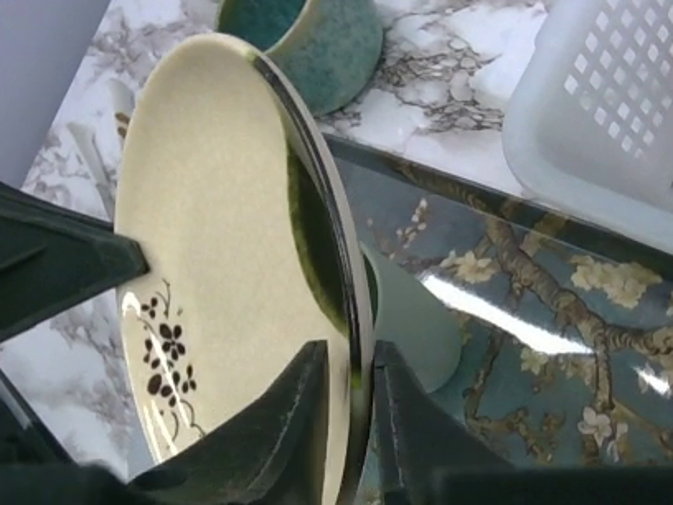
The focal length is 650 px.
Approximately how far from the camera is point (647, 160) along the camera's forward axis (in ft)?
1.052

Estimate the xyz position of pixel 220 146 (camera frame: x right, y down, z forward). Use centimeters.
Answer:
(-3.4, -3.2, 19.7)

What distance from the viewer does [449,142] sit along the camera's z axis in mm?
418

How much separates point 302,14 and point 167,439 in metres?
0.279

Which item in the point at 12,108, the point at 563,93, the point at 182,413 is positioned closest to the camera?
the point at 182,413

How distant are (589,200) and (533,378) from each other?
0.125 m

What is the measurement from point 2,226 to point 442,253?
241 mm

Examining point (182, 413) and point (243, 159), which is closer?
point (243, 159)

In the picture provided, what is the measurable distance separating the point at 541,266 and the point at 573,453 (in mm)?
100

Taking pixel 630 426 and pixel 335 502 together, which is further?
pixel 630 426

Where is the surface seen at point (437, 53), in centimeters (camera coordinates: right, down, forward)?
(7.0, -13.7, 44.5)

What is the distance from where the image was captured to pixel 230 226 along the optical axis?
203 mm

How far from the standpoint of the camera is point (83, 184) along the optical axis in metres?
0.674

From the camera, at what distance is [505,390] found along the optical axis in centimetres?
34.2

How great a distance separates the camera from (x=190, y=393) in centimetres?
22.8

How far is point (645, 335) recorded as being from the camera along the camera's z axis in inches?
12.15

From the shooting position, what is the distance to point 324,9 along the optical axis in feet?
1.353

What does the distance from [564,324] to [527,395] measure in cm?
4.3

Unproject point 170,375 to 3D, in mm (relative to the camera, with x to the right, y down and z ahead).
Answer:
(-59, 44, 235)

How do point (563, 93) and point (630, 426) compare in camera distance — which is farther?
point (630, 426)

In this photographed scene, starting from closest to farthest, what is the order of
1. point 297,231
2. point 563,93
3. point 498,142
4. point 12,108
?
point 297,231 < point 563,93 < point 498,142 < point 12,108

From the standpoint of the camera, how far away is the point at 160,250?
0.773ft
